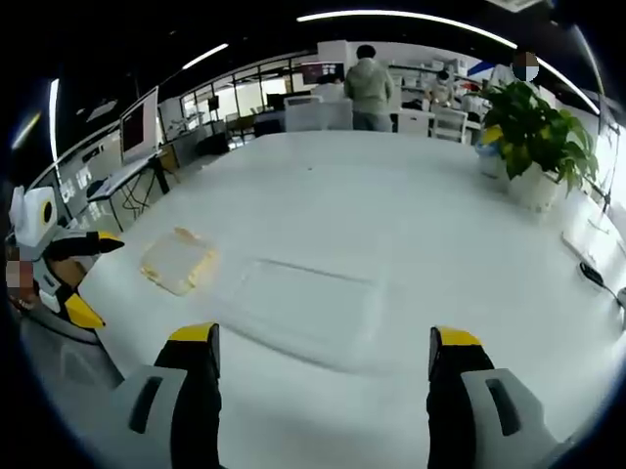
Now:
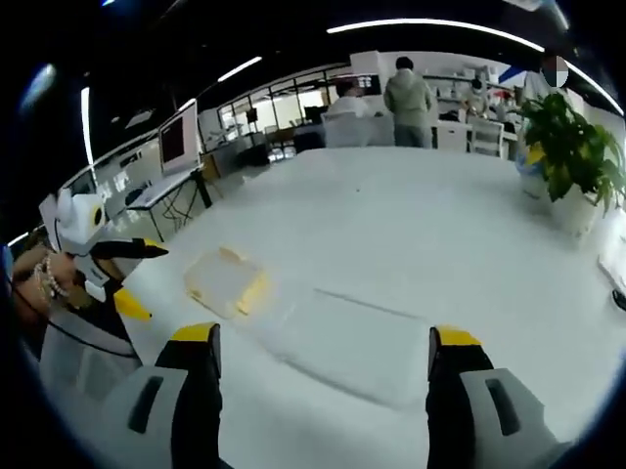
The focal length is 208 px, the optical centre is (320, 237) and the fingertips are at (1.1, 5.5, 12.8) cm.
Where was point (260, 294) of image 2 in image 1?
[211, 268]
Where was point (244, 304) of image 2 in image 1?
[193, 277]
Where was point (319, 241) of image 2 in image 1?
[271, 218]
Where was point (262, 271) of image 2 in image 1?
[213, 246]
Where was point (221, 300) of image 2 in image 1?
[175, 279]
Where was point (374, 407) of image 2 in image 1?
[329, 373]
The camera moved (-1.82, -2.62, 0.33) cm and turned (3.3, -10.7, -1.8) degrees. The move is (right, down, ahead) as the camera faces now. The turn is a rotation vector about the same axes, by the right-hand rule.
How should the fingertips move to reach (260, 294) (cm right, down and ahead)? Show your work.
Same point in image 1: (211, 268)
Lens distortion: large, but it mostly cancels out here
Corrected for the turn = (211, 268) rotated by (-3.3, 10.7, 1.8) degrees = (255, 275)
Shift in y = 275 - 294 = -19 px
Pixels from centre = 275 - 237 = 38 px
Depth = (focal length × move down - pixels from centre × move ahead) / shift = (208 × (-2.62) - 38 × 0.33) / (-19) = (-544.96 - 12.54) / (-19) = -557.5 / (-19) = 29.3 cm
Right of the camera ≈ -9.0 cm
Down from the camera ≈ 8.5 cm
Offset = (right, down, depth) - fingertips = (-9.0, 8.5, 29.3) - (1.1, 5.5, 12.8) = (-10.1, 3.0, 16.5) cm
Would closing now pinch that exact spot? no
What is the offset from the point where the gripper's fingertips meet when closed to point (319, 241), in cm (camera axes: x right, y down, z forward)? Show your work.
Same point in image 1: (271, 218)
Lens distortion: too large to triangulate
Depth ≈ 38.4 cm
Right of the camera = (x - centre x) × depth / focal length = (319 - 320) × 38.4 / 208 = -0.2 cm
Down from the camera = (y - centre y) × depth / focal length = (241 - 237) × 38.4 / 208 = 0.7 cm
Offset = (right, down, depth) - fingertips = (-0.2, 0.7, 38.4) - (1.1, 5.5, 12.8) = (-1.3, -4.8, 25.6) cm
Would closing now pinch that exact spot? no
